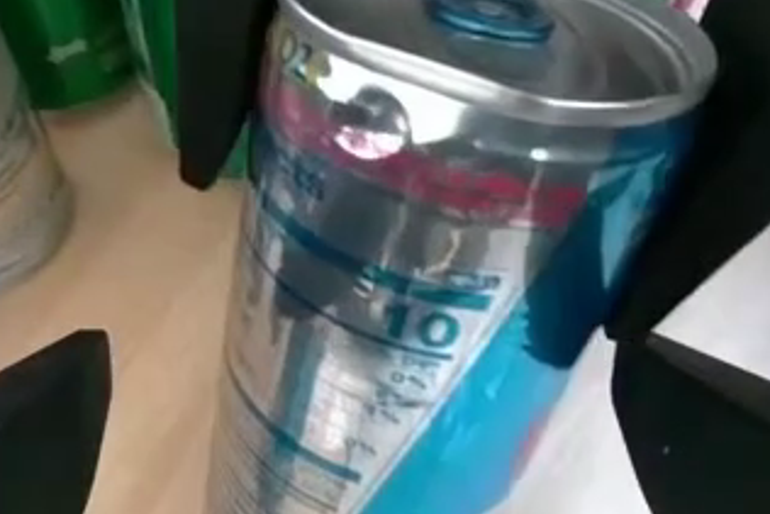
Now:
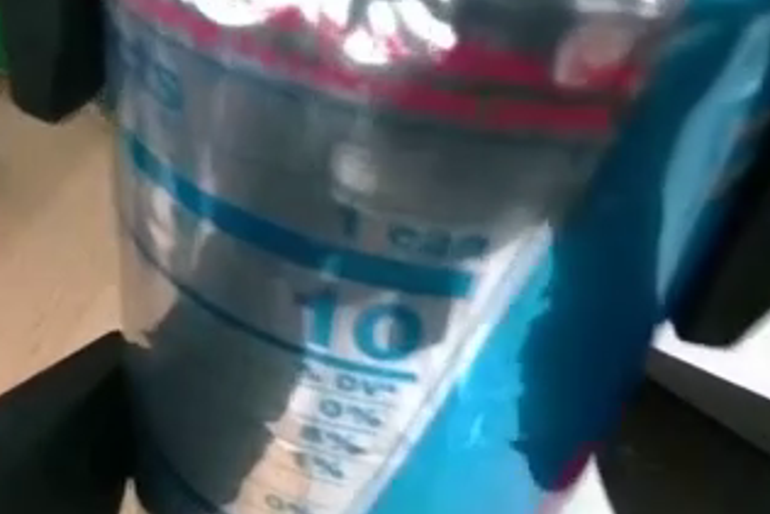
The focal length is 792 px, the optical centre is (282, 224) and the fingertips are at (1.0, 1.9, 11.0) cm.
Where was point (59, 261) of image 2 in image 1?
[139, 270]
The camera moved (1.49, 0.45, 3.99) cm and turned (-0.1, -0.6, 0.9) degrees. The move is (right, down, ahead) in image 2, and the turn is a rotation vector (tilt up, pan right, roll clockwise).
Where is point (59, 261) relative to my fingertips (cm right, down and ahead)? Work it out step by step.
Match in image 1: (139, 270)
Lens distortion: small
With the camera's turn undone = (139, 270) rotated by (0.1, 0.6, -0.9) degrees = (148, 271)
Parallax in x = 148 - 59 = 89 px
Pixels from centre = 148 - 282 = -134 px
Depth = (focal length * move right - pixels from centre * move ahead) / parallax = (792 * 1.49 - (-134) * 3.99) / 89 = (1180.08 - (-534.66)) / 89 = 1714.74 / 89 = 19.3 cm
Right of the camera = (x - centre x) * depth / focal length = (59 - 282) * 19.3 / 792 = -5.4 cm
Down from the camera = (y - centre y) * depth / focal length = (261 - 224) * 19.3 / 792 = 0.9 cm
From the fingertips = (right, down, depth) - fingertips = (-5.4, 0.9, 19.3) - (1.0, 1.9, 11.0) = (-6.4, -1.0, 8.3) cm
Between the fingers? no
